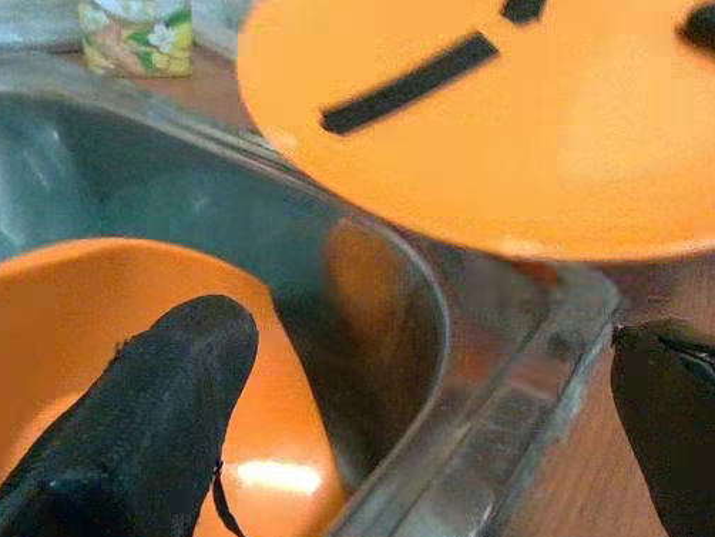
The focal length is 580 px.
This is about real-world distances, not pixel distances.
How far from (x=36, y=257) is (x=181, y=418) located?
0.147 metres

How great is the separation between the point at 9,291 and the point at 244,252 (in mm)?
165

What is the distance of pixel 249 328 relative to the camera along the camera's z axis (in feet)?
0.330

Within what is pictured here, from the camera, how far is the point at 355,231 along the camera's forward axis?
28.1 centimetres

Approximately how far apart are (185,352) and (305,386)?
22.8 cm

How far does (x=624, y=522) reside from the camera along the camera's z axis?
0.154 metres

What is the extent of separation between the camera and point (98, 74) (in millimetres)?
399

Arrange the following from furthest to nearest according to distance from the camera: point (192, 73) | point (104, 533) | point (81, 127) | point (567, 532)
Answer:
point (192, 73) > point (81, 127) > point (567, 532) > point (104, 533)

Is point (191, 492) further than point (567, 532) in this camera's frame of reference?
No

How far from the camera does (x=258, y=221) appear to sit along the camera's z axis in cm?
32.5

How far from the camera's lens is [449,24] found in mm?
253

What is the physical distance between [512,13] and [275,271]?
0.590ft

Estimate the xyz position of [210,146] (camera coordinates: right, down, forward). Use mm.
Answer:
(-83, -68, 328)

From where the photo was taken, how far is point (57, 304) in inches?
8.14

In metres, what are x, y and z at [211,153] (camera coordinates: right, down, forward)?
(-0.082, -0.064, 0.326)

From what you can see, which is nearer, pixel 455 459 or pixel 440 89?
pixel 455 459

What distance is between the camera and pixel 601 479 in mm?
165
